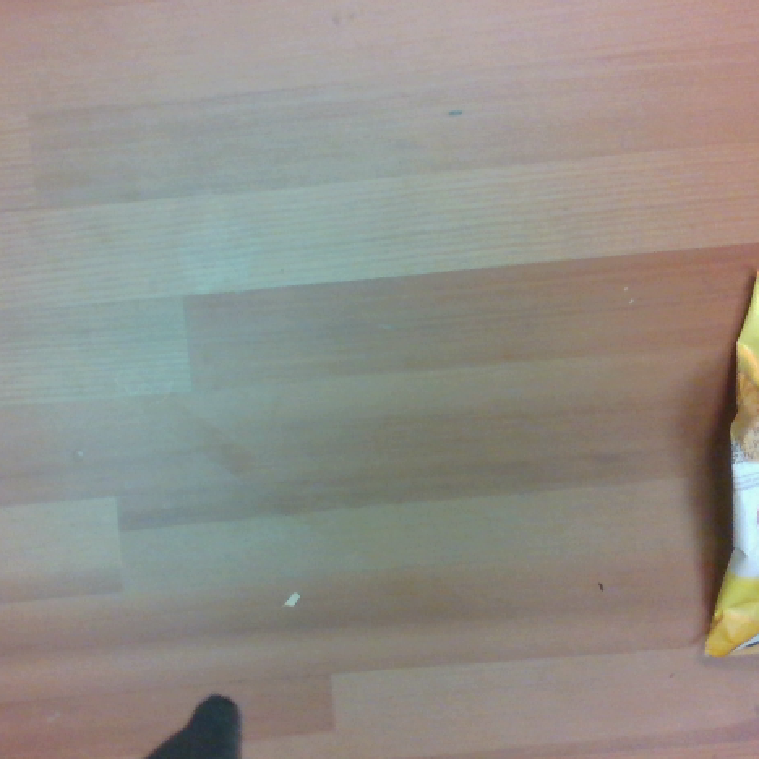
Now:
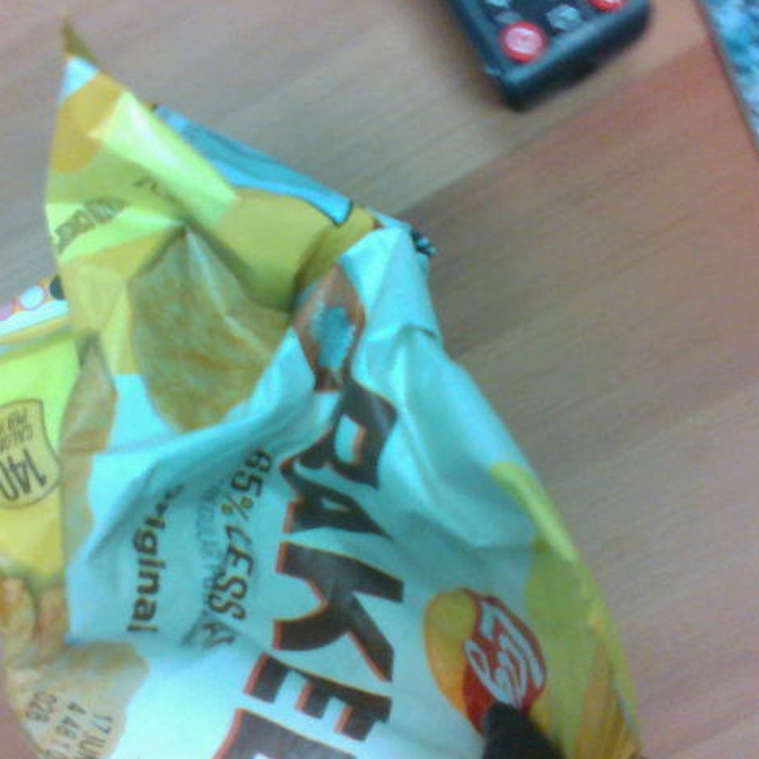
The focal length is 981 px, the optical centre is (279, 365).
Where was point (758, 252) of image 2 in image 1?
out of view
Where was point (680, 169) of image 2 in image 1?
out of view
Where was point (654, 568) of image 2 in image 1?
out of view
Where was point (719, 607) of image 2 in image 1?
out of view
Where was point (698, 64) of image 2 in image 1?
out of view
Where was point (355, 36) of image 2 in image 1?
out of view
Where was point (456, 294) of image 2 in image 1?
out of view
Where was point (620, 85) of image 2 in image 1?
out of view
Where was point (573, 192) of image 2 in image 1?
out of view
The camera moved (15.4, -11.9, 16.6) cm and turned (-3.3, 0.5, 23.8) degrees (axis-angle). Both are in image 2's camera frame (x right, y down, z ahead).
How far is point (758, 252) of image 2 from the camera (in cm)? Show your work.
Match in image 1: out of view, so can't triangulate
Estimated depth: about 26.2 cm
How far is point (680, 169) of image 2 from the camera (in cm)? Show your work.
Match in image 1: out of view, so can't triangulate
Estimated depth: about 25.9 cm
